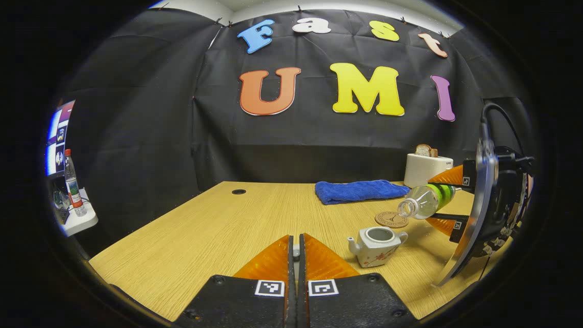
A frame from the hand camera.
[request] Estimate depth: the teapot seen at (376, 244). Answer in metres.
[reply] approximately 0.171m
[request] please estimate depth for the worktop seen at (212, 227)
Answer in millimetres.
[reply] approximately 309mm
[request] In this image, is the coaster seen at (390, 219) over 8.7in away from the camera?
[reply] yes
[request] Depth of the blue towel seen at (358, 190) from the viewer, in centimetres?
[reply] approximately 50.1cm
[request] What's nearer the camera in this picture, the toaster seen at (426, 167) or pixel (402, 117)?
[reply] the toaster seen at (426, 167)
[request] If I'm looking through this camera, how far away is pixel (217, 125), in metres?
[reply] approximately 0.719m
